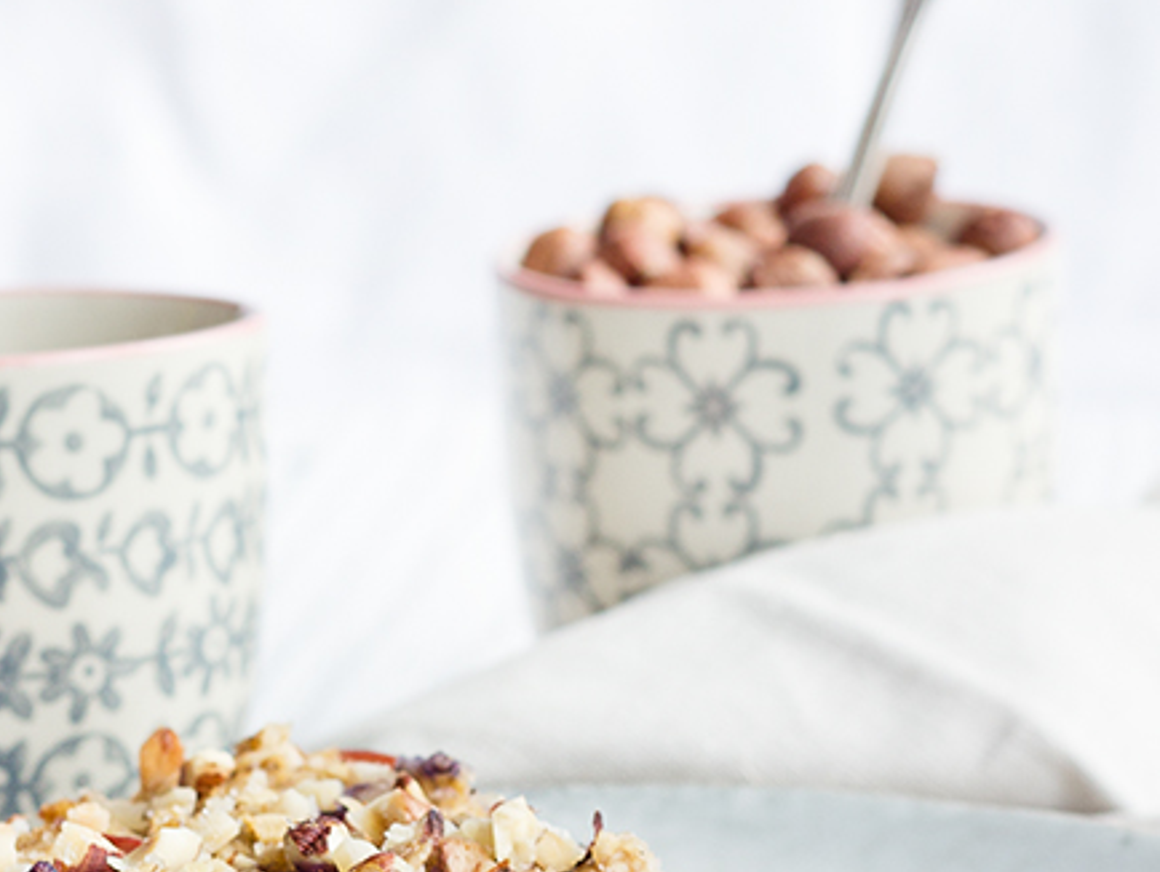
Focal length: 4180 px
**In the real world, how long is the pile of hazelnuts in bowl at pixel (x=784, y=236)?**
81 millimeters.

